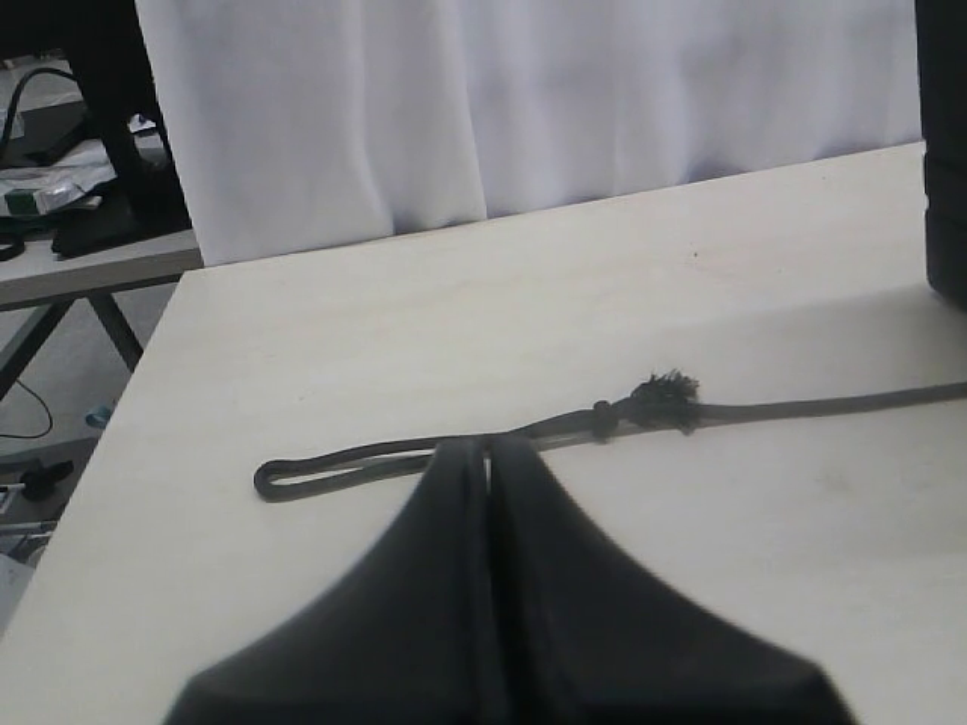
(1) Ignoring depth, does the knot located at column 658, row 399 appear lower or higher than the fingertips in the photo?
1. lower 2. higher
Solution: 2
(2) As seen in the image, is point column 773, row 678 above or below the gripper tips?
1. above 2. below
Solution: 2
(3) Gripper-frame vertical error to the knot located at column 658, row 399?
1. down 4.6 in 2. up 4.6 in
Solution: 1
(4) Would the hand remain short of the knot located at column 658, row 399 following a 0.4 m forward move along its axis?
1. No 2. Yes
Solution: 1
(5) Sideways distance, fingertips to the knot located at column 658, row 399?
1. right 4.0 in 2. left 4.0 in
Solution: 1
